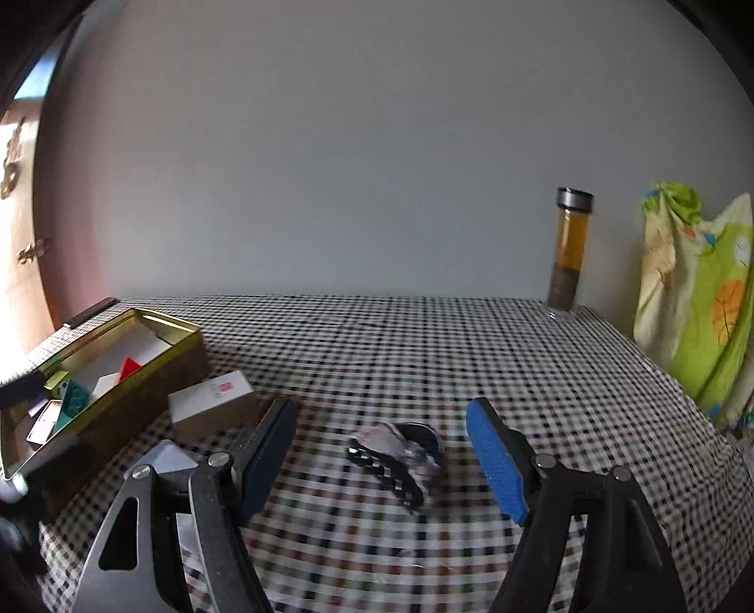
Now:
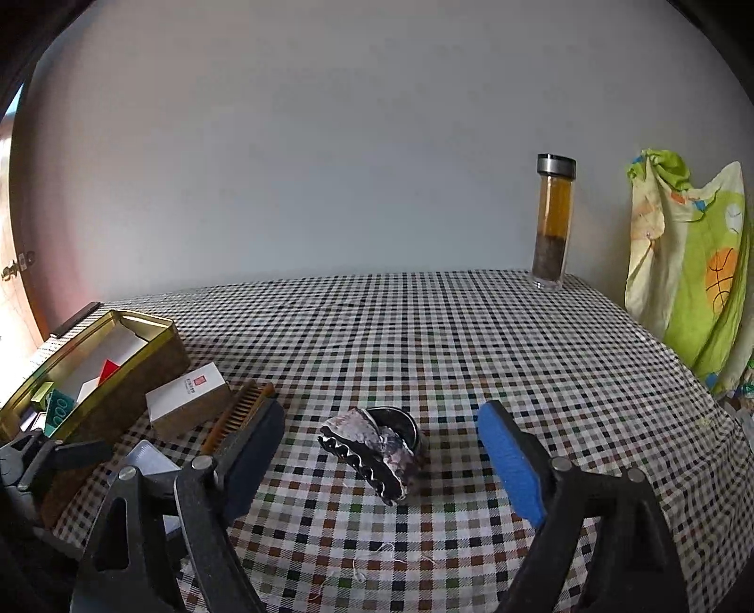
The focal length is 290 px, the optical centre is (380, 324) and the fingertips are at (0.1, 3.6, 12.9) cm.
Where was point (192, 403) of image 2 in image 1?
[216, 409]
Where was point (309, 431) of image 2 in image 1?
[333, 442]
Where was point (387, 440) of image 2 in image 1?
[413, 453]
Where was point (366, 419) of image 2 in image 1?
[393, 433]
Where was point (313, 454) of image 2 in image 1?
[337, 465]
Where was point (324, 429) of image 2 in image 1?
[351, 441]
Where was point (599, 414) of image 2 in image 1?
[605, 438]
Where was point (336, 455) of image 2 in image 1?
[360, 466]
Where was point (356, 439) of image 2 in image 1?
[383, 451]
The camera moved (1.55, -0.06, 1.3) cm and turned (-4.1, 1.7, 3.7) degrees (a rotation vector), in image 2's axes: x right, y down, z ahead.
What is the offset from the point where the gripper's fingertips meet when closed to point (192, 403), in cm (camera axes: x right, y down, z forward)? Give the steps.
Match in image 1: (216, 409)
Lens distortion: too large to triangulate
Estimated depth: about 18.5 cm
Right of the camera: about -14.7 cm
Down from the camera: about 6.2 cm
From the fingertips = (right, down, depth) - fingertips = (-14.7, 6.2, 18.5) - (0.1, 3.6, 12.9) = (-14.8, 2.6, 5.6) cm
Would the fingertips close on that exact spot? no
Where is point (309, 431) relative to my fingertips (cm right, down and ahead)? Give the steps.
Match in image 1: (333, 442)
Lens distortion: too large to triangulate
Estimated depth: about 19.6 cm
Right of the camera: about -5.2 cm
Down from the camera: about 7.7 cm
From the fingertips = (right, down, depth) - fingertips = (-5.2, 7.7, 19.6) - (0.1, 3.6, 12.9) = (-5.3, 4.1, 6.7) cm
Would the fingertips close on that exact spot? no
